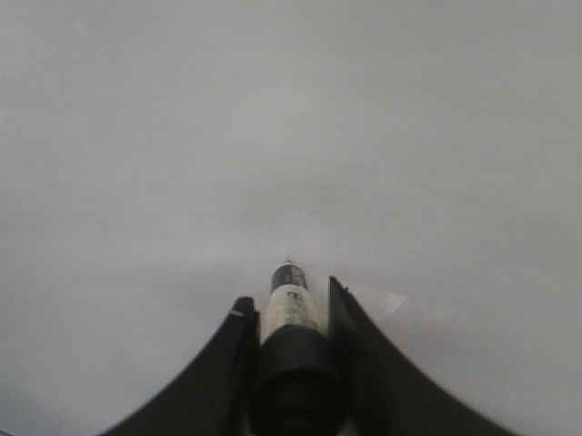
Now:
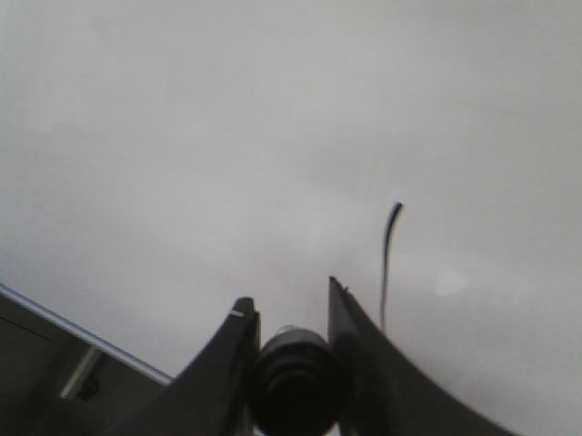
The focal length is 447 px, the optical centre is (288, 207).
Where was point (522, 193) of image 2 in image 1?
[391, 241]
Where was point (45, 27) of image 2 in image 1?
out of view
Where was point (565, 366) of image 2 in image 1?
hidden
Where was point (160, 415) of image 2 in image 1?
on the gripper
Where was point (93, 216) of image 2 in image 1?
out of view
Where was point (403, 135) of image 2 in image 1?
[273, 192]
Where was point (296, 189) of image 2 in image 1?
[178, 252]
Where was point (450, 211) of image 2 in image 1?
[329, 263]
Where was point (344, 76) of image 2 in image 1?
[207, 136]
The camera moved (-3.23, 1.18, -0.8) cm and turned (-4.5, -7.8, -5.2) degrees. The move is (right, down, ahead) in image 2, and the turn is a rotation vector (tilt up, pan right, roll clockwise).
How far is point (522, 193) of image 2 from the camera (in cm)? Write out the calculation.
Same point in image 1: (391, 241)
Lens distortion: small
Corrected for the turn = (391, 241) rotated by (4.5, 7.8, 5.2) degrees = (455, 219)
Shift in x = 455 - 522 = -67 px
Pixels from centre = 455 - 288 = 167 px
Depth = (focal length * move right - pixels from centre * move ahead) / shift = (447 * (-3.23) - 167 * (-0.8)) / (-67) = (-1443.81 - (-133.6)) / (-67) = -1310.21 / (-67) = 19.6 cm
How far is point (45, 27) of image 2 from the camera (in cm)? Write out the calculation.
Same point in image 1: out of view, so can't triangulate
Depth ~ 30.1 cm
